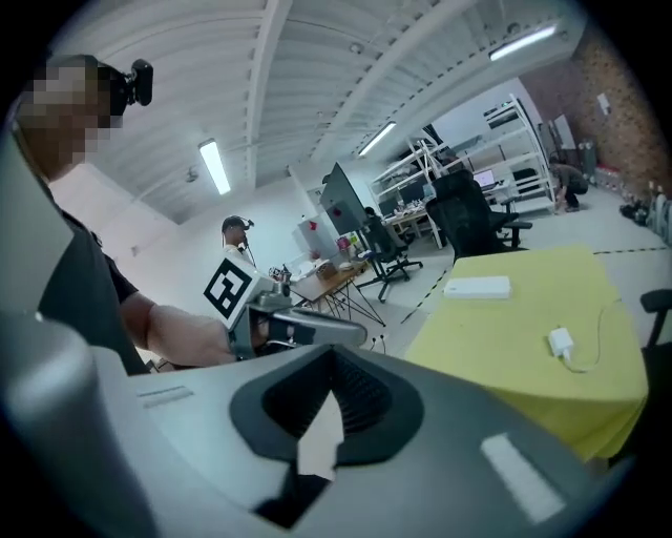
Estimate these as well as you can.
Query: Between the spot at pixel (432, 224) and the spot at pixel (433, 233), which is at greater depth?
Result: spot at pixel (433, 233)
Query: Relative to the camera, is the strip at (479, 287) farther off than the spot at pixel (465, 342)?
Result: yes
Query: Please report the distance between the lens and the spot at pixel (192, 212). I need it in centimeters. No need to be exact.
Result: 239
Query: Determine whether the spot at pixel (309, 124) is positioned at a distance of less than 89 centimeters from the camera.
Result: no
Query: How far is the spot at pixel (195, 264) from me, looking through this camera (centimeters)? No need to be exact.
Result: 242
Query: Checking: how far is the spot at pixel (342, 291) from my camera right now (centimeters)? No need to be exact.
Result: 301
